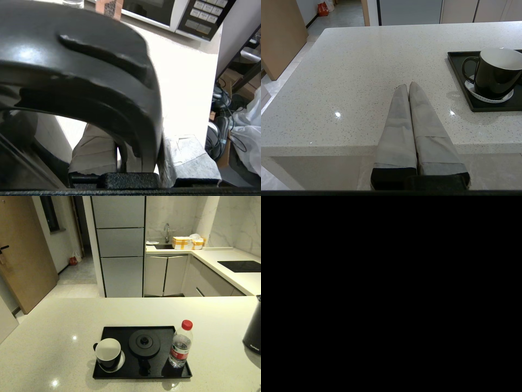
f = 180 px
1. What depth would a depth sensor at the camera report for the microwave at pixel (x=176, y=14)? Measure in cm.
From the lens, the microwave at pixel (x=176, y=14) is about 46.9 centimetres away.
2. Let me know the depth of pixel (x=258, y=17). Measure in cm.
Seen from the camera, pixel (x=258, y=17) lies at a depth of 69.5 centimetres.
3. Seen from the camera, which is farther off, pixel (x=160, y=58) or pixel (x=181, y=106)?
In terms of distance to the camera, between pixel (x=160, y=58) and pixel (x=181, y=106) the larger belongs to pixel (x=160, y=58).
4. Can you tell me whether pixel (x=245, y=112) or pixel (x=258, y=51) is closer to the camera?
Of pixel (x=258, y=51) and pixel (x=245, y=112), the one nearer the lens is pixel (x=245, y=112).
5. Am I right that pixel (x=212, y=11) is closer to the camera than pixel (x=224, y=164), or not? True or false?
True
